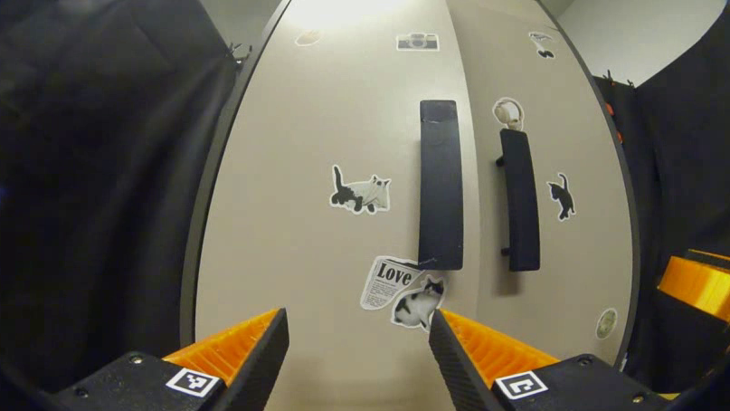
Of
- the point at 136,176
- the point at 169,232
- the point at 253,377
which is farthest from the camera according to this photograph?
the point at 169,232

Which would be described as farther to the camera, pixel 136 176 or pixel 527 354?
pixel 136 176

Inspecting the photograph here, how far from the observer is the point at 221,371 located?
8.3 cm

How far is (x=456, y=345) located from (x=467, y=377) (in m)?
0.025

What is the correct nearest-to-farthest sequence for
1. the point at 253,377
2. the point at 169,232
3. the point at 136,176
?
the point at 253,377
the point at 136,176
the point at 169,232

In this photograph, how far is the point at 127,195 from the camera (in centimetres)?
50.5

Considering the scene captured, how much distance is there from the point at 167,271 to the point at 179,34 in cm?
76.0

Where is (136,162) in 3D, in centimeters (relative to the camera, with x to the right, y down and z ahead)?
(-54.6, -10.2, 52.3)

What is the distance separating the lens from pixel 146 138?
0.548 metres

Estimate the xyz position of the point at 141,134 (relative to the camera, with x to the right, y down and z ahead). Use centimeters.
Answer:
(-54.5, -18.2, 52.8)

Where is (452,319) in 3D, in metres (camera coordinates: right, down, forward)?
(0.045, 0.068, 0.135)

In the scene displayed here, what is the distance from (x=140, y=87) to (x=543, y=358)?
831 mm

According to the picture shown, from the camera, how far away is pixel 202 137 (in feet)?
2.576

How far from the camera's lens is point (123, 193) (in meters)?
0.491

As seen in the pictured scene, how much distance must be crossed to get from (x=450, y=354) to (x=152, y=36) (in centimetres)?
87.7

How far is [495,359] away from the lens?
93 millimetres

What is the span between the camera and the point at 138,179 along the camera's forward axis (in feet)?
1.764

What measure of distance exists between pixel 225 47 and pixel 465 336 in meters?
1.142

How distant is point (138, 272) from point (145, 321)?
0.490 feet

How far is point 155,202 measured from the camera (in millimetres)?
600

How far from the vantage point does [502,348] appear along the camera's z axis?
98 millimetres

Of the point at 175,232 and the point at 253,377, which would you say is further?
the point at 175,232
